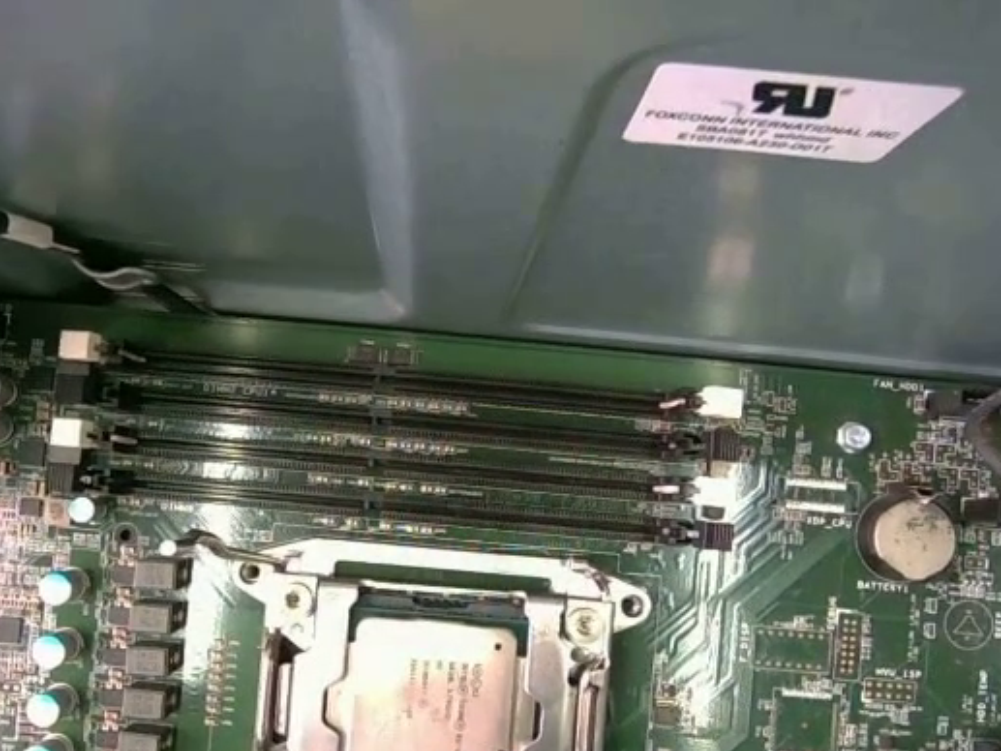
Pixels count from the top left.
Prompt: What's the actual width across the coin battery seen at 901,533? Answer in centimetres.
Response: About 2.3 centimetres across.

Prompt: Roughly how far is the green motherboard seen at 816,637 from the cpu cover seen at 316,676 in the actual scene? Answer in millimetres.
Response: roughly 123 millimetres

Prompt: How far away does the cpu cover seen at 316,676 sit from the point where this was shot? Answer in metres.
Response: The camera is 0.180 metres from the cpu cover seen at 316,676.

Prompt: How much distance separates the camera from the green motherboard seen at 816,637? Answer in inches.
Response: About 7.4 inches.

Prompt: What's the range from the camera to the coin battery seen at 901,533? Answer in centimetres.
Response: Its depth is about 18.3 centimetres.

